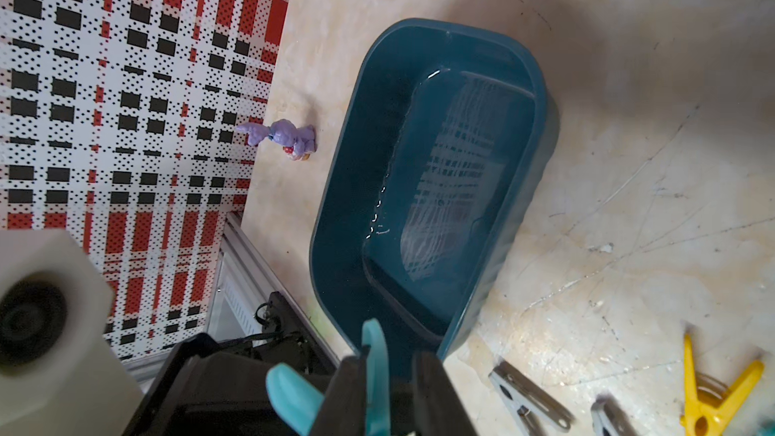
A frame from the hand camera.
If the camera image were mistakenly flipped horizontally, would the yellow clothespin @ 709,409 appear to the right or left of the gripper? left
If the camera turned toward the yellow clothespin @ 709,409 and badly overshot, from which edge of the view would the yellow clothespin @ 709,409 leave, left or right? left
